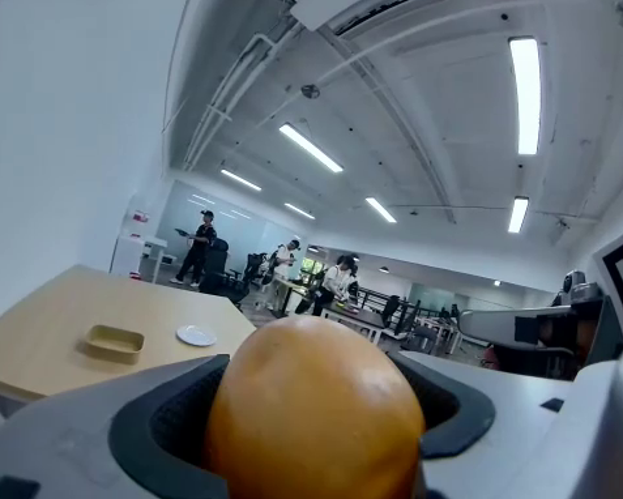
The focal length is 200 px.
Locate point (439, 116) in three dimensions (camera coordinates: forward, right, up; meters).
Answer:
(1.957, 1.571, 1.653)

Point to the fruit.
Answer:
[314,442]

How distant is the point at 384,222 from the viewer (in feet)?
17.39

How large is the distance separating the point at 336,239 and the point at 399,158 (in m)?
3.15

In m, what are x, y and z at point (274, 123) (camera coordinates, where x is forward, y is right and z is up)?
(3.371, -0.677, 2.386)

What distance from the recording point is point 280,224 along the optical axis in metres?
5.77

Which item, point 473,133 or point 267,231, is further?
point 267,231

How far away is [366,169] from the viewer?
395.0 cm

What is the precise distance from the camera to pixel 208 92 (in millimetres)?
2514

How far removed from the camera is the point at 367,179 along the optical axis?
431.0 cm

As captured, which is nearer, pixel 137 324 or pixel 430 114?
pixel 137 324

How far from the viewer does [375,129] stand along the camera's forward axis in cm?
277.4

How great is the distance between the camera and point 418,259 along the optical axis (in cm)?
462.3

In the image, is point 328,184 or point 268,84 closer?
point 268,84

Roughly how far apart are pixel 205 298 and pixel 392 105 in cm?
263.0

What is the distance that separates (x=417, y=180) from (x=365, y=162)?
1.10 metres

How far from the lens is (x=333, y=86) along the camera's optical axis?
2.23 meters

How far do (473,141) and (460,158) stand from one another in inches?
16.64
